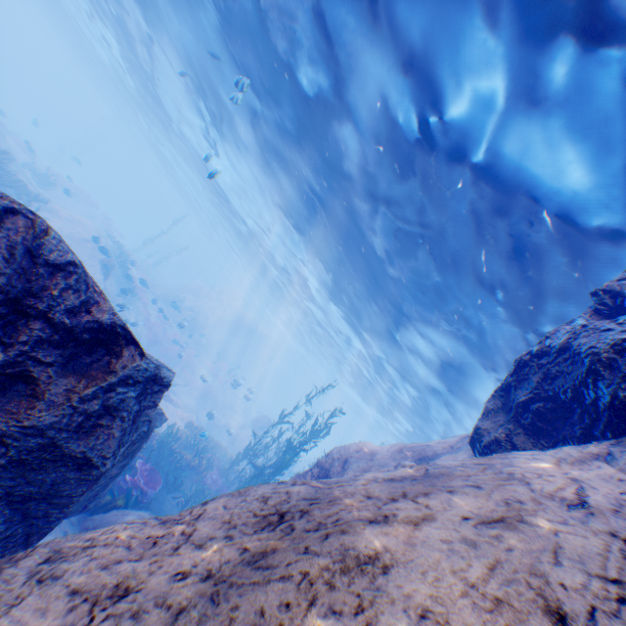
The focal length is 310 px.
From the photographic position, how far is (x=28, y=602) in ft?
6.79

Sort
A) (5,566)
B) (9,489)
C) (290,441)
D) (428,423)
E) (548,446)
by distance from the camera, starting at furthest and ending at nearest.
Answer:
1. (428,423)
2. (290,441)
3. (548,446)
4. (9,489)
5. (5,566)

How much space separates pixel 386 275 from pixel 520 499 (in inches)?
461

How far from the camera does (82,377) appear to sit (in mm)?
3164

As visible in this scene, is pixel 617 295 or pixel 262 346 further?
pixel 262 346

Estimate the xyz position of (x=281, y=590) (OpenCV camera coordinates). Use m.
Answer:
(-0.19, 1.65, 1.86)

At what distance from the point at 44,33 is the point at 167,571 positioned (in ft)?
310

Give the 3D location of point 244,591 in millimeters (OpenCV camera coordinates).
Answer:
(-423, 1705, 1918)

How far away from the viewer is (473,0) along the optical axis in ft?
17.0

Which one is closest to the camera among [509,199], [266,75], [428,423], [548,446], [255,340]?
[548,446]

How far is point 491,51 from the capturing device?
17.8 feet

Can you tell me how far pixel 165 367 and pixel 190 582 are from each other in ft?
7.85

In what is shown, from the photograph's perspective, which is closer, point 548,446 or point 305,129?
point 548,446

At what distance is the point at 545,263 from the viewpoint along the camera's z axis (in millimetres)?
7184

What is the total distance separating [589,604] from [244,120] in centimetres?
1772

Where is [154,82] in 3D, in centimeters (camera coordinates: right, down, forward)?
(-1157, -1677, 2278)

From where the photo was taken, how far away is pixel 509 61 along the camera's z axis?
17.4 feet

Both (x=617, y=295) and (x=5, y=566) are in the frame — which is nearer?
(x=5, y=566)

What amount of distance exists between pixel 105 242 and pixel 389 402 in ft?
86.3

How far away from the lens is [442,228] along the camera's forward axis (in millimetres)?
9062

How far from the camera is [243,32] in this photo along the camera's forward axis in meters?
10.6

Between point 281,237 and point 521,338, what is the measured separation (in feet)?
54.4

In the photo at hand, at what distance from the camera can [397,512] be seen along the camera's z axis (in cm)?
230
